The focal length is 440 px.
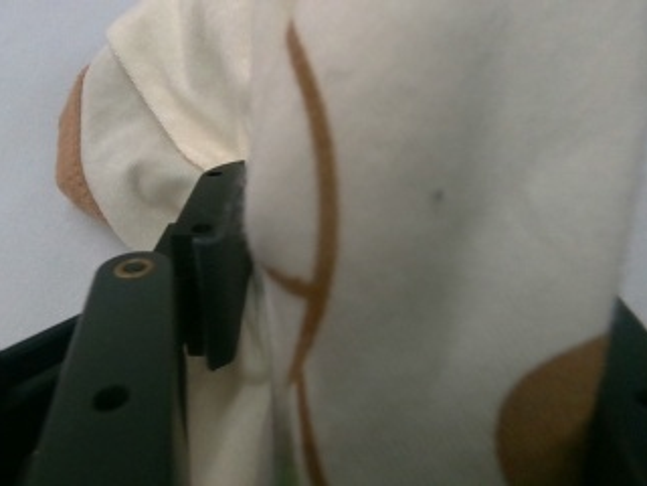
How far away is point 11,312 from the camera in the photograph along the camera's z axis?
0.113m

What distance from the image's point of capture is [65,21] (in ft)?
0.465

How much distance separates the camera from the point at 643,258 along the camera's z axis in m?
0.122

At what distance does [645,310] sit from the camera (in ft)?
0.387

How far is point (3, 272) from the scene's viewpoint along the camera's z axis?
116 millimetres

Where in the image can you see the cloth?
[453,203]

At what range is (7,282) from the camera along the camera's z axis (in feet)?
0.379

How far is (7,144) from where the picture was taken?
0.417ft
